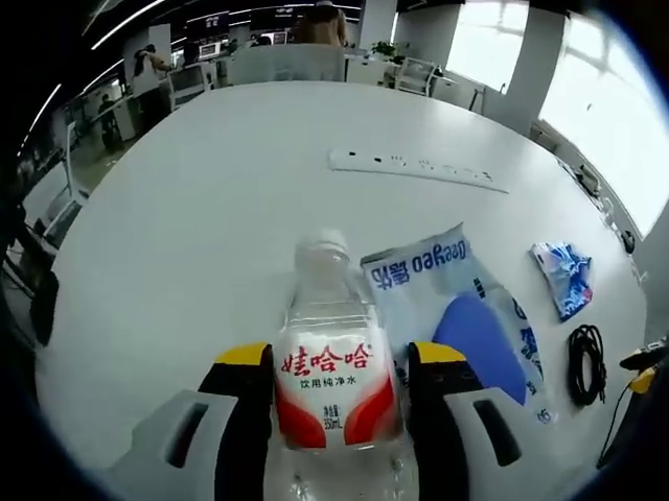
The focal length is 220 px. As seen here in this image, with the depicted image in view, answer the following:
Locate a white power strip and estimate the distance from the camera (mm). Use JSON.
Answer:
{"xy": [418, 167], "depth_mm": 268}

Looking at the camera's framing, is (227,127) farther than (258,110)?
No

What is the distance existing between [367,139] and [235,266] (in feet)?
0.85

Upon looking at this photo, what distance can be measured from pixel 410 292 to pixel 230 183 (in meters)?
0.21

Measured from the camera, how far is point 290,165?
0.24 m

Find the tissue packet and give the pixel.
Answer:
(562, 277)

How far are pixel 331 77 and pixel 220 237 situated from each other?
2.50 meters

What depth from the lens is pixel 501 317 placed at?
13.8 cm

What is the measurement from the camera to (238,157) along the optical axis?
9.66 inches

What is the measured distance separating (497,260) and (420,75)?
3.14 m

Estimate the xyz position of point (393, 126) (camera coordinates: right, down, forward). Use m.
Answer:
(0.096, -0.222, 0.353)

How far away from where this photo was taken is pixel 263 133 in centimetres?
29.2

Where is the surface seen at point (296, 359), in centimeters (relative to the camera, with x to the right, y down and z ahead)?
(-1.8, 4.4, 7.8)

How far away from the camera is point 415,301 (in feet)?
0.46

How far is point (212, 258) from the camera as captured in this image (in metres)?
0.15

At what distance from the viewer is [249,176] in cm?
22.0

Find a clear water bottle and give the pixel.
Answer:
(332, 313)

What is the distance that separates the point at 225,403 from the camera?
54 millimetres

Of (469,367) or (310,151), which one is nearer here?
(469,367)

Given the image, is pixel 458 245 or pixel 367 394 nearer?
pixel 367 394

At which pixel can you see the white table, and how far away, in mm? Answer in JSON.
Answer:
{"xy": [209, 209], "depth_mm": 186}
